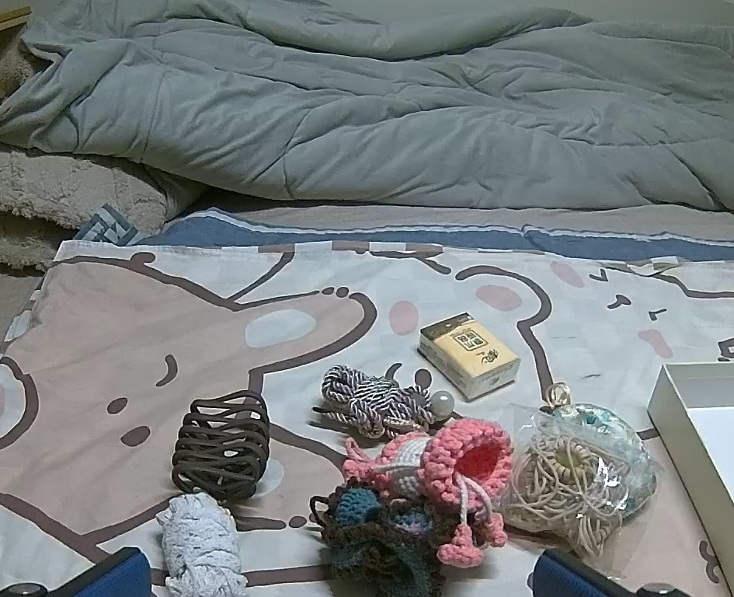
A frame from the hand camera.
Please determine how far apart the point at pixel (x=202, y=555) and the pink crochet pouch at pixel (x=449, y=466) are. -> 148 millimeters
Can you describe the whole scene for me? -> The view shows a bed with a cloth printed with pale cartoon animals spread across it. Bundles of cord, some crochet work, a clear plastic bag and a little carton sit on the cloth, with part of a white box at the right edge. Thick bedding lies behind them, and two blue gripper tips show at the bottom.
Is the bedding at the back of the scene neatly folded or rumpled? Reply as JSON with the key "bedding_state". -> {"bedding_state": "rumpled"}
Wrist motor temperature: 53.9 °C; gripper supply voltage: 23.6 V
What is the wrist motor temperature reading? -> 53.9 °C
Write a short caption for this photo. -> Cords, crocheted items and a small box are laid out on a cartoon-print cloth.
